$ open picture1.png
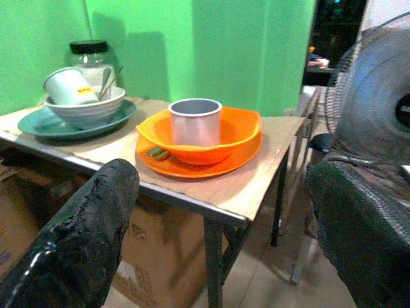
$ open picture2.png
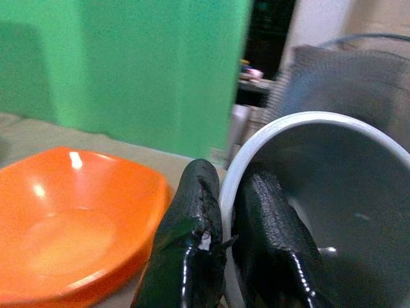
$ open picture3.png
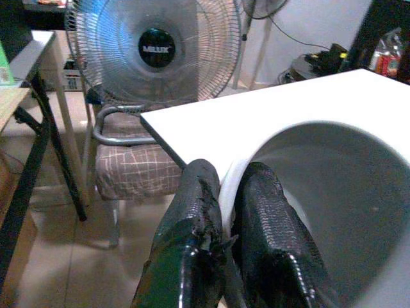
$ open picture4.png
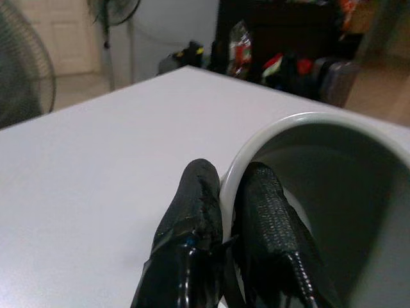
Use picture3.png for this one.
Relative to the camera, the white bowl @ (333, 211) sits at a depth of 4.4 inches.
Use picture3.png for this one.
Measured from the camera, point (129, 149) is 28.7 inches away.
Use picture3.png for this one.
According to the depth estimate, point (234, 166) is 3.0 inches from the camera.
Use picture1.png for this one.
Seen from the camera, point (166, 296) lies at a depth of 28.1 inches.
